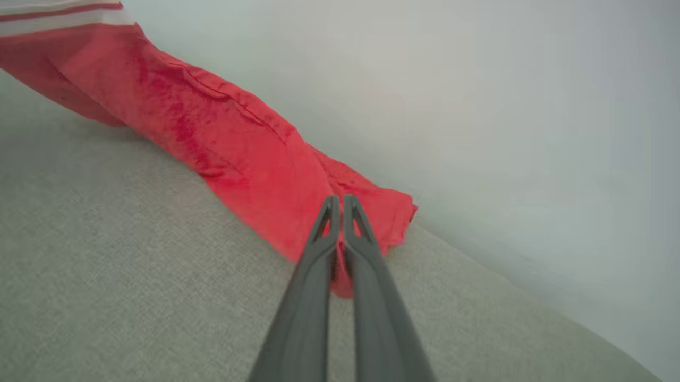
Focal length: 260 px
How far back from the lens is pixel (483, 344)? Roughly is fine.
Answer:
9 inches.
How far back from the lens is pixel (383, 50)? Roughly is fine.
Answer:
13 inches.
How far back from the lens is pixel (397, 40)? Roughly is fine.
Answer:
13 inches.
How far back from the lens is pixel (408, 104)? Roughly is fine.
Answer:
14 inches.
